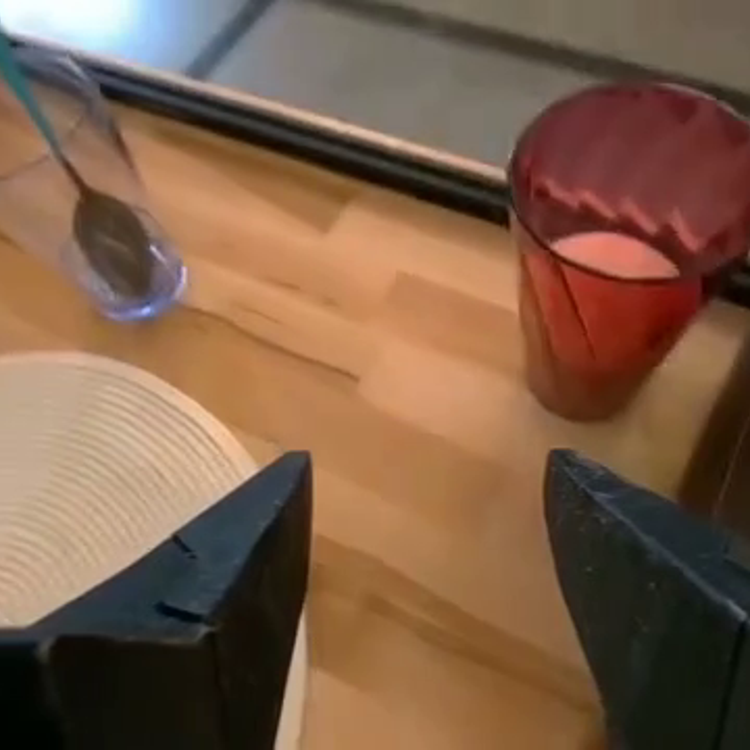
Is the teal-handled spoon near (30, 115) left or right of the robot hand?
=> left
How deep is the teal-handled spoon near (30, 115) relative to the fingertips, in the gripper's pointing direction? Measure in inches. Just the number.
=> 10.3
